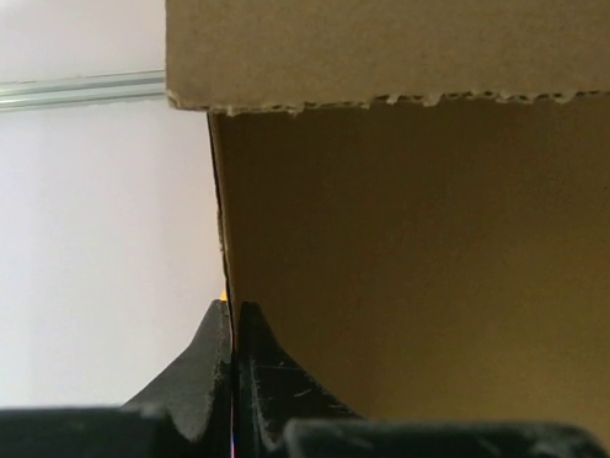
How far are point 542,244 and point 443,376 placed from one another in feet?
0.182

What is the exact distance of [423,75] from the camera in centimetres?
7.5

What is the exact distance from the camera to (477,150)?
0.177m

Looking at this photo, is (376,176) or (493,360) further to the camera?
(493,360)

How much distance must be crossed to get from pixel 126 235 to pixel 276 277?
616 millimetres

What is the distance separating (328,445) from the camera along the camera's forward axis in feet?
0.113

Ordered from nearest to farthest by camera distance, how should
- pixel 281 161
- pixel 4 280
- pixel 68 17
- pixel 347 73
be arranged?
pixel 347 73 → pixel 281 161 → pixel 68 17 → pixel 4 280

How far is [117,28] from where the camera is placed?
0.662 meters

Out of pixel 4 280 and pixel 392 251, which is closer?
pixel 392 251

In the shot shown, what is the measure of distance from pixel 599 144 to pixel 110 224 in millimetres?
659

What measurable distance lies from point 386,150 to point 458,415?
3.78 inches

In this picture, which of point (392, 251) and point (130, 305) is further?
point (130, 305)

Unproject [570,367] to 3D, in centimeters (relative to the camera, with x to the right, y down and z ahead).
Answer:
(9.0, 4.8, 19.3)

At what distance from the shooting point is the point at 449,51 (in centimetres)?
7.6

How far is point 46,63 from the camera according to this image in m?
0.706

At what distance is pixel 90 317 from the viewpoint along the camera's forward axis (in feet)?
2.250

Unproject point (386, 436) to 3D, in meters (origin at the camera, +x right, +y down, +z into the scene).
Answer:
(0.005, 0.013, 0.033)

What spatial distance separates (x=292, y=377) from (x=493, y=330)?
117 millimetres

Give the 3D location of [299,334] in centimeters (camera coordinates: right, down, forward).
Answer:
(-0.2, 3.3, 16.9)

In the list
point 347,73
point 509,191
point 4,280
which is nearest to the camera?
point 347,73

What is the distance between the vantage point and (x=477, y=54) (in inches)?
2.99

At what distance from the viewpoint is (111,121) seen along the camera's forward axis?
778 mm

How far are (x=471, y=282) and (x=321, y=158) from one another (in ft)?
0.222
